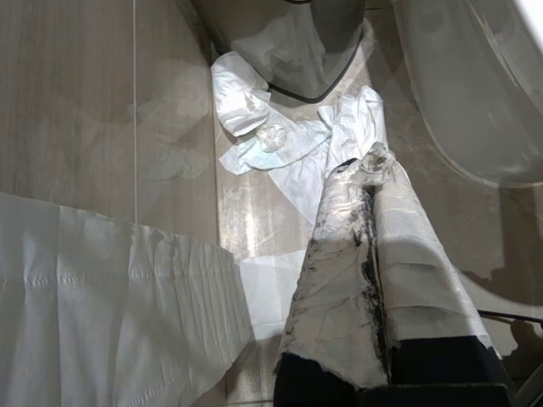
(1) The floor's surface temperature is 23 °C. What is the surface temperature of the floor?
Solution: The floor's surface temperature is 23 °C.
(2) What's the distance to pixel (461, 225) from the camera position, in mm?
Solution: About 666 millimetres.
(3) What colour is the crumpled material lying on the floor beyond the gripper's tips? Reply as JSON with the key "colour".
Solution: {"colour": "white"}
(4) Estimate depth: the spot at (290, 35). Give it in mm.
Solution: The depth is 498 millimetres.
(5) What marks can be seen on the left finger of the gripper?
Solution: It has dark, blackish smudges and worn patches on its pale covering.
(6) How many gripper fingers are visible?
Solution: Two fingers
